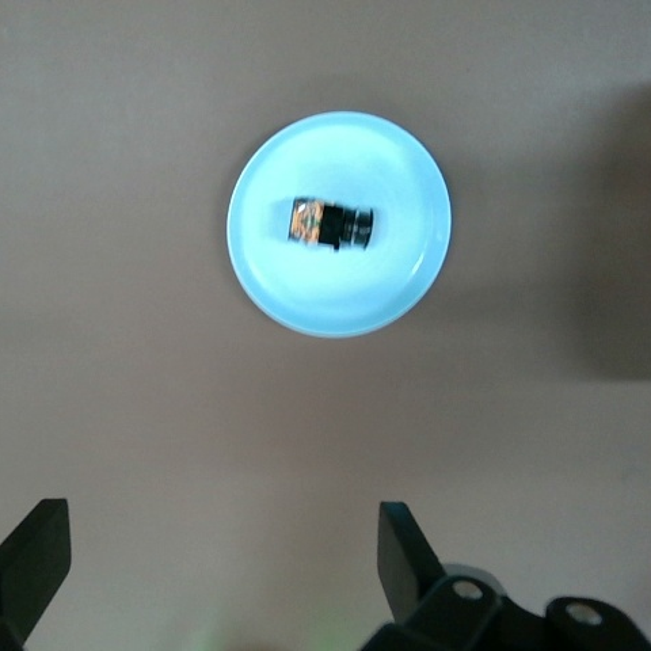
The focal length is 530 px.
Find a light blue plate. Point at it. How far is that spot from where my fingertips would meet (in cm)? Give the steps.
Where the fingertips would meet: at (223, 530), depth ≈ 16.4 cm
Light blue plate: at (347, 159), depth ≈ 43.0 cm
Forward = object depth - fingertip depth = 43.0 - 16.4 = 26.6 cm
Right of the fingertips ≈ 8.5 cm
Down from the fingertips ≈ -20.3 cm
Total distance = √(forward² + right² + down²) = √(26.6² + 8.5² + (-20.3)²) = 34.5 cm
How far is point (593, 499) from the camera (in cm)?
53.4
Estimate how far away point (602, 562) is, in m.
0.559
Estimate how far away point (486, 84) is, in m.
0.413
